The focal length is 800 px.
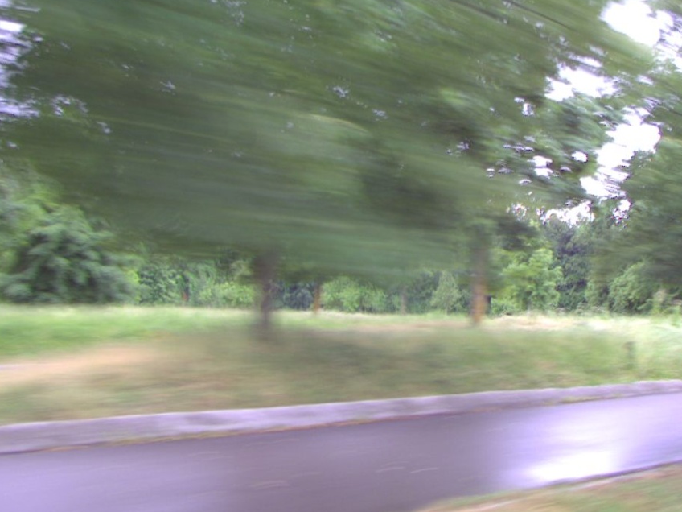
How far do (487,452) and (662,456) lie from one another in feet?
5.81

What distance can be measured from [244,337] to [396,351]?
2467mm

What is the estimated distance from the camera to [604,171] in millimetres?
9619

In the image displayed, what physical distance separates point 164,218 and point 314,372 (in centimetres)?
874

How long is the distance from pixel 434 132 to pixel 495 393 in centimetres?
910

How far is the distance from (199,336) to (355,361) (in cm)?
218

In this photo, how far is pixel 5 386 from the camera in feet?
25.9

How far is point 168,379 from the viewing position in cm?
911

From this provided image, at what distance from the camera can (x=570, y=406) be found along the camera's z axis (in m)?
11.6

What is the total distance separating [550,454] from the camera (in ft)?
25.1

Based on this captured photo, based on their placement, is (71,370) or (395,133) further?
(71,370)

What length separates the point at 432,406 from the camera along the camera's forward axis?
10.5 meters

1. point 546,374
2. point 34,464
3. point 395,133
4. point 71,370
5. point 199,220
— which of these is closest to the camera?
point 199,220

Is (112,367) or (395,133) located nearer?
(395,133)

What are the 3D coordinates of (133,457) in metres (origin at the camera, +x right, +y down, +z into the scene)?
(-1.83, 1.73, 7.05)

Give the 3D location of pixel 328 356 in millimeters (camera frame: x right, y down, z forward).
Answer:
(-161, 1337, 10974)

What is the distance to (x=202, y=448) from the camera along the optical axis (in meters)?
7.52

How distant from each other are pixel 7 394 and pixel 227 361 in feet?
8.94

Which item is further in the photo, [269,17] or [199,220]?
[199,220]

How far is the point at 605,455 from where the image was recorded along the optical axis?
7.75 m

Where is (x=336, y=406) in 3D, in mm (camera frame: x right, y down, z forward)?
(-41, 1774, 9657)

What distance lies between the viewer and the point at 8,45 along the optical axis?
176cm

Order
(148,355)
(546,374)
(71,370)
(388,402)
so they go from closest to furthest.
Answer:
(71,370) < (148,355) < (388,402) < (546,374)
